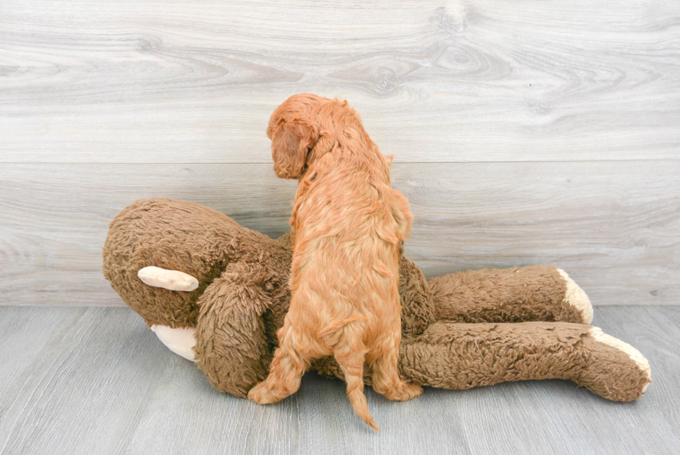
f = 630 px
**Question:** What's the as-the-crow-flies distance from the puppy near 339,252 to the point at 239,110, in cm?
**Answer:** The actual distance between the puppy near 339,252 and the point at 239,110 is close to 28.9 centimetres.

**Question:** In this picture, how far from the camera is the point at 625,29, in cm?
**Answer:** Seen from the camera, the point at 625,29 lies at a depth of 82.9 centimetres.

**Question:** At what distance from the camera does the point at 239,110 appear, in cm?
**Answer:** The scene depth at the point at 239,110 is 83.2 centimetres.

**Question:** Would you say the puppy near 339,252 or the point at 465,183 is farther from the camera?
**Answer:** In terms of distance to the camera, between the puppy near 339,252 and the point at 465,183 the larger belongs to the point at 465,183.

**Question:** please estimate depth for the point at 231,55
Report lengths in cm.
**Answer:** In camera coordinates, the point at 231,55 has a depth of 81.5 centimetres.

